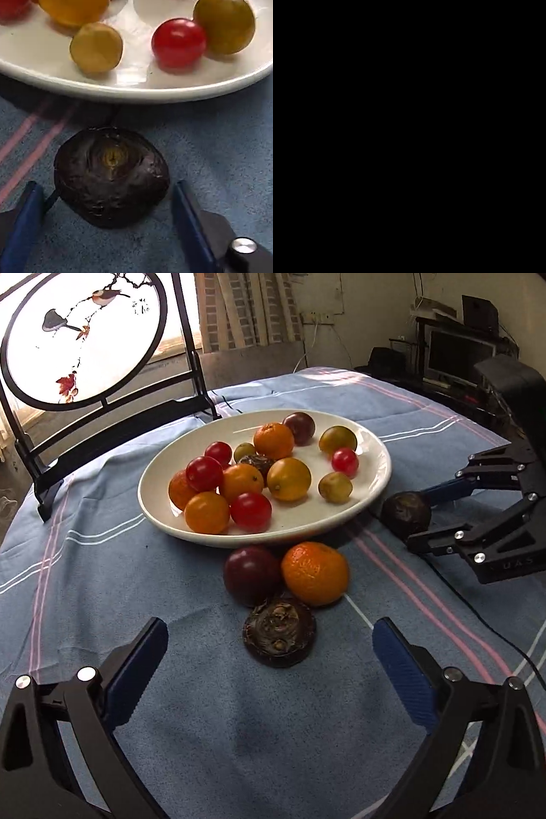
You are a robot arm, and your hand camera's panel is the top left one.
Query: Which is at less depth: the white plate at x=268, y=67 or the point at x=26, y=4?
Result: white plate at x=268, y=67
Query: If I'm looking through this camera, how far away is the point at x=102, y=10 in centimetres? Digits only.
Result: 15.7
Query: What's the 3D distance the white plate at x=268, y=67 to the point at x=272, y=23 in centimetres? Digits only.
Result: 6.8
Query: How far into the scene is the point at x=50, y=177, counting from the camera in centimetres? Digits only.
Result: 13.2
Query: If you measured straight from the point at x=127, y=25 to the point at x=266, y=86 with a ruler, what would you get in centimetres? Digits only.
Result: 9.6
